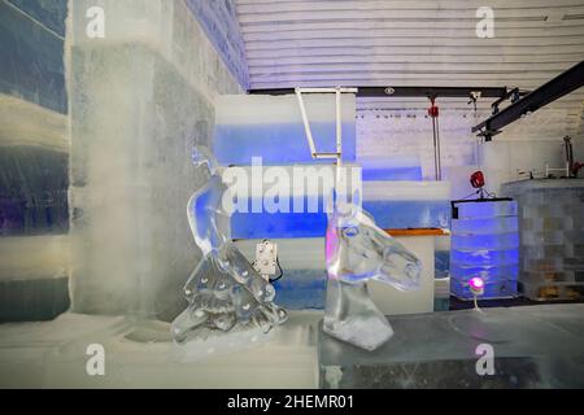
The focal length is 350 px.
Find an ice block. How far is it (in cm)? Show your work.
Pixel: (280, 129)
Edges: (214, 131), (353, 125)
Size in the image = sqrt((353 - 214)^2 + (131 - 125)^2) = 139 px
Physical size ≈ 80.0 cm
Depth = focal length * physical size / size in the image = 350 * 80.0 / 139 = 201.4 cm
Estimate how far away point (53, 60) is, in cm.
154.3
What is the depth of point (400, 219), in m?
2.733
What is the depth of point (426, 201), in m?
2.764
